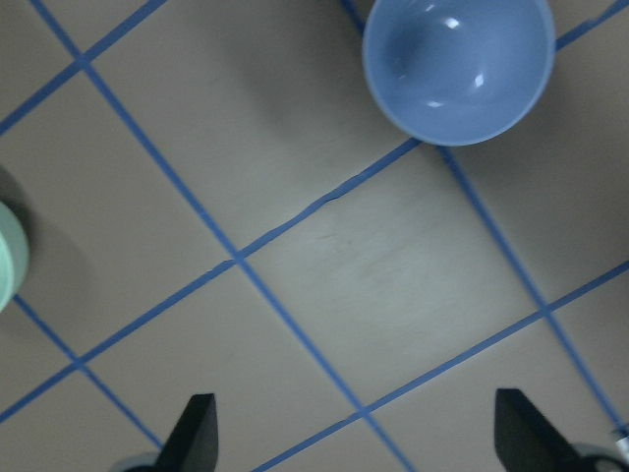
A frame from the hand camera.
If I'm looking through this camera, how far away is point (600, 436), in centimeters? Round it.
54

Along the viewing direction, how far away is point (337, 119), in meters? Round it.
0.45

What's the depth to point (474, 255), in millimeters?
485

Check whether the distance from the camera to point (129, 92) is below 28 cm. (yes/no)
No

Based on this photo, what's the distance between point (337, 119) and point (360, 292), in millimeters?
185

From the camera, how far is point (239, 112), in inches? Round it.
17

